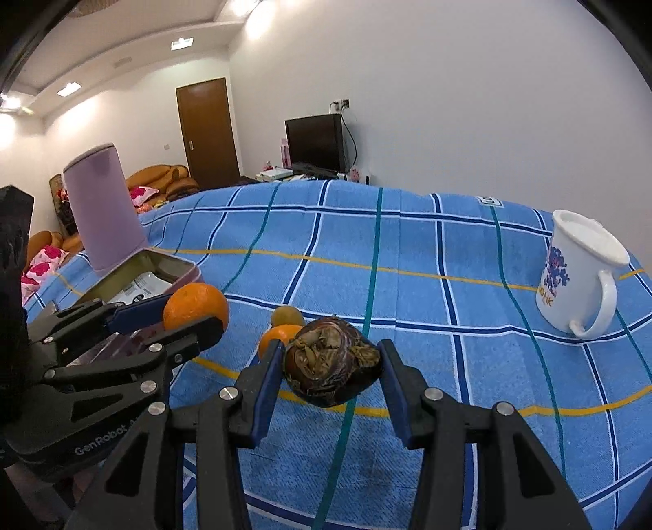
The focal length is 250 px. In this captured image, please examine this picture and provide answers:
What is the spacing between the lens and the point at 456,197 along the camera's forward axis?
282 millimetres

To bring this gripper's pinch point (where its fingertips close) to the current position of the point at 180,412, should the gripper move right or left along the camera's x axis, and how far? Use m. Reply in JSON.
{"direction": "left", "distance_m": 0.053}

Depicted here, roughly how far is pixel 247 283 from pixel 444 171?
4.111ft

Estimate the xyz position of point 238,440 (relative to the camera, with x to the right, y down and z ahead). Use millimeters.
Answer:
(-28, 49, 63)

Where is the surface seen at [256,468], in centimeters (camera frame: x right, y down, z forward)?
(-4.3, 11.1, 11.2)

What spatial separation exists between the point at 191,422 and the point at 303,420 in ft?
0.303

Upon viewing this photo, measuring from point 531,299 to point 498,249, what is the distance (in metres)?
0.073

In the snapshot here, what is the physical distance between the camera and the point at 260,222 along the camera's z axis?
0.337 meters

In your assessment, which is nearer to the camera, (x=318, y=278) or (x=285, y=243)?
(x=318, y=278)

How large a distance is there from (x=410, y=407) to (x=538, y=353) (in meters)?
0.163

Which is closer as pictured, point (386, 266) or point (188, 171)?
point (386, 266)

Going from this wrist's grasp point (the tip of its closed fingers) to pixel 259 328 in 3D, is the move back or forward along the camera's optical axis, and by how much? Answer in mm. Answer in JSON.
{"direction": "forward", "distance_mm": 80}

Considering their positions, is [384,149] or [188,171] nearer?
[384,149]

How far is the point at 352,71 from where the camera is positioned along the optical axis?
4.102 ft

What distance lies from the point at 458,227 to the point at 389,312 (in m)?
0.145

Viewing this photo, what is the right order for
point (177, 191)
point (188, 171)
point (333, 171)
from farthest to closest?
point (188, 171) > point (177, 191) > point (333, 171)

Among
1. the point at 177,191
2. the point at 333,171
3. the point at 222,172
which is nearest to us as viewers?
the point at 333,171

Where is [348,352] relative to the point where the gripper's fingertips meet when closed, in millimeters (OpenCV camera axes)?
(7, -7, -27)

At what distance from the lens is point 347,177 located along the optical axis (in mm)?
1556

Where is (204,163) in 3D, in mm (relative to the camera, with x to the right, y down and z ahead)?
(-2112, -1992, 3522)

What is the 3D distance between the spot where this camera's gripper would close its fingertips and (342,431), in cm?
5.5

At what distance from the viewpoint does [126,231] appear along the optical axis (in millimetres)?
340

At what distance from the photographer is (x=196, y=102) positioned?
2.876m

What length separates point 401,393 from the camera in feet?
0.257

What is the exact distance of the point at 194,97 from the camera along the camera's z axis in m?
2.816

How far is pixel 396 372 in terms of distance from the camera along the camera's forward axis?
3.54 inches

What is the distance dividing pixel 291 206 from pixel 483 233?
0.829ft
